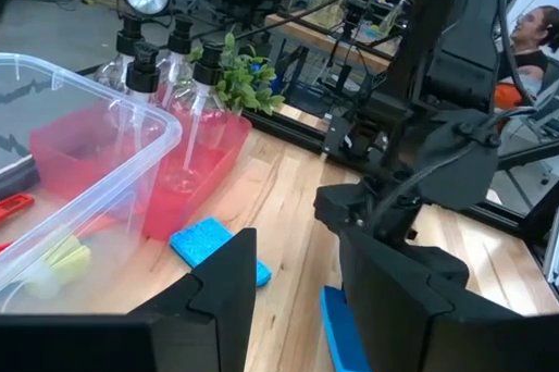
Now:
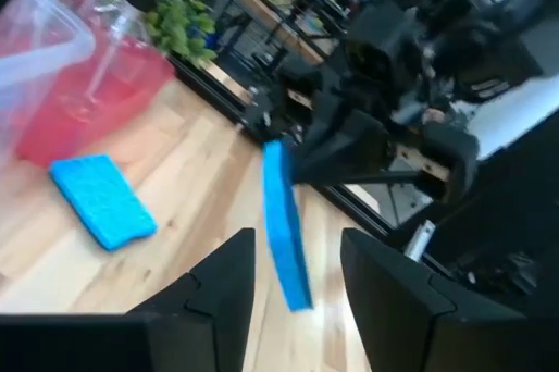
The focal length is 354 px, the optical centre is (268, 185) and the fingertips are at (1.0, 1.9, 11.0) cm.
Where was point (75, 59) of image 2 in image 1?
[170, 145]
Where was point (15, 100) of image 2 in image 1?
[134, 194]
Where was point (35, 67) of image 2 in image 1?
[143, 164]
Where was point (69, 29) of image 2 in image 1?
[159, 123]
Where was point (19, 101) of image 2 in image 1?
[136, 194]
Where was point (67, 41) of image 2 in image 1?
[161, 134]
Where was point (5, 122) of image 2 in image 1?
[130, 213]
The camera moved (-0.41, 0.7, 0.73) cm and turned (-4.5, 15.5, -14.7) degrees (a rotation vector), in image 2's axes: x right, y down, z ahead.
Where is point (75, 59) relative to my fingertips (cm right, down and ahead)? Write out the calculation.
Match in image 1: (170, 145)
Lens distortion: small, but the shift is too small to rely on once the turn is undone
Estimated depth ≈ 24.2 cm
Right of the camera ≈ -13.4 cm
Down from the camera ≈ -8.7 cm
From the fingertips = (right, down, depth) − fingertips = (-13.4, -8.7, 24.2) − (1.0, 1.9, 11.0) = (-14.4, -10.6, 13.2) cm
Between the fingers? no
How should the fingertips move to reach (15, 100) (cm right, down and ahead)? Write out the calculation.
Match in image 1: (134, 194)
Lens distortion: small, but the shift is too small to rely on once the turn is undone
Estimated depth ≈ 24.9 cm
Right of the camera ≈ -18.1 cm
Down from the camera ≈ -6.0 cm
From the fingertips = (right, down, depth) − fingertips = (-18.1, -6.0, 24.9) − (1.0, 1.9, 11.0) = (-19.1, -7.9, 13.9) cm
Between the fingers? no
